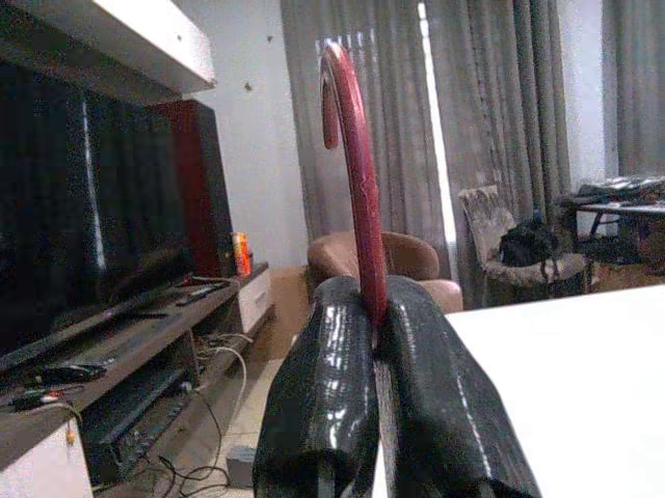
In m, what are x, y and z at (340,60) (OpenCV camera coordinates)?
(0.001, -0.036, 0.080)

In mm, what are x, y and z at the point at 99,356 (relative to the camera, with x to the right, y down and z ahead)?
(-592, 269, 1059)

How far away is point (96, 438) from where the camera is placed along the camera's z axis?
92.5 centimetres

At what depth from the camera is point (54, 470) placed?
77.1cm

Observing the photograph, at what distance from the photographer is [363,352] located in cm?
6.9

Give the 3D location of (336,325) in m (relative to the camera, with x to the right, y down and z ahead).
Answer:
(0.000, 0.013, 0.072)

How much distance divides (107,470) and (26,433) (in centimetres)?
24.1

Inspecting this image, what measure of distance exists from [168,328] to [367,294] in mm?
1310

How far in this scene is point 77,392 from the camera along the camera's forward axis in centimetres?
88.3

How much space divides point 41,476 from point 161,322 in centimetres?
61.5

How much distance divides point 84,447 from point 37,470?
0.562 feet

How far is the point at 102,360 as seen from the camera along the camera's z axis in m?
1.029

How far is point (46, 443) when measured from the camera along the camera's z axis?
2.506 feet

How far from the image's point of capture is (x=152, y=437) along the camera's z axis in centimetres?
105.7

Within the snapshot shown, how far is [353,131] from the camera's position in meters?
0.075

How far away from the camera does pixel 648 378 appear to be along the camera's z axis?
42.3 centimetres

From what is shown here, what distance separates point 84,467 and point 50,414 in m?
0.127
